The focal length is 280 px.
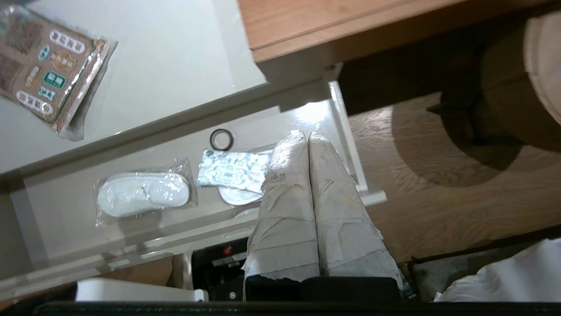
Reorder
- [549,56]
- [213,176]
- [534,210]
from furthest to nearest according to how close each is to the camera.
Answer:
[534,210] > [213,176] > [549,56]

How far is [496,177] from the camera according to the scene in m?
1.12

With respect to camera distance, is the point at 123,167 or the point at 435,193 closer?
the point at 123,167

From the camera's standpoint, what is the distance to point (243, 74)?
0.56m

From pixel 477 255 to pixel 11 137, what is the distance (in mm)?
1495

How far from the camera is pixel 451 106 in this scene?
44.01 inches

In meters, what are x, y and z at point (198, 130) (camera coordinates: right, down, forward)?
(-0.236, -0.083, 0.800)

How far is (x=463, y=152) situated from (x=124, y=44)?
1223 millimetres

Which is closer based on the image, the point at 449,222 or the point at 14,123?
the point at 14,123

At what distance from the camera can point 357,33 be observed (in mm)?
396

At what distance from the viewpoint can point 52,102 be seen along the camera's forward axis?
57.3cm

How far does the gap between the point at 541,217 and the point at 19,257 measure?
1.88 m

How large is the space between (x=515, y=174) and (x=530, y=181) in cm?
6.7

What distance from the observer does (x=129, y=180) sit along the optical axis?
794 mm

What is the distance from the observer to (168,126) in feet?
2.51

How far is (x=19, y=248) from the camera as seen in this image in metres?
0.86

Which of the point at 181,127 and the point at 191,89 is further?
the point at 181,127

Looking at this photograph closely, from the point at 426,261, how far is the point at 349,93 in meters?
0.74

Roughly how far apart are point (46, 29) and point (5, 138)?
26.9cm

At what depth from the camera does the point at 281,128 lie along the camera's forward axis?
0.77 metres

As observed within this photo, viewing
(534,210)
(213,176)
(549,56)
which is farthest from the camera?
(534,210)

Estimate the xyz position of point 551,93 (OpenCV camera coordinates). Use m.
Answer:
(0.497, -0.121, 0.508)

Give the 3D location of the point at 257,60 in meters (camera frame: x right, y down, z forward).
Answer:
(-0.036, -0.143, 0.408)
